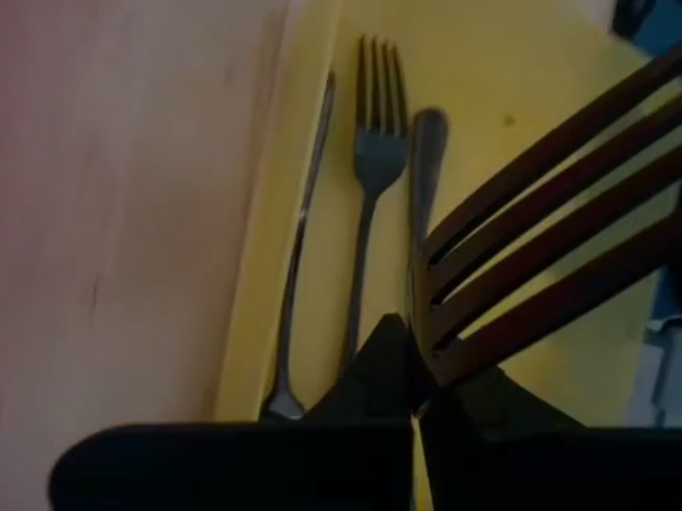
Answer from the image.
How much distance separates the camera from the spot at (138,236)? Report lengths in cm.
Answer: Depth: 18.3 cm.
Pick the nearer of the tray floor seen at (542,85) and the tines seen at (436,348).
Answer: The tines is nearer.
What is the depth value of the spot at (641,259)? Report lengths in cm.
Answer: 6.7 cm.
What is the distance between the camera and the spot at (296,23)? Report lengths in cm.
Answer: Estimated at 19.6 cm.
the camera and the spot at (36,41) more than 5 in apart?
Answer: yes
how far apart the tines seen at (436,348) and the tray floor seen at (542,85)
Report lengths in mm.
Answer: They're about 232 mm apart.
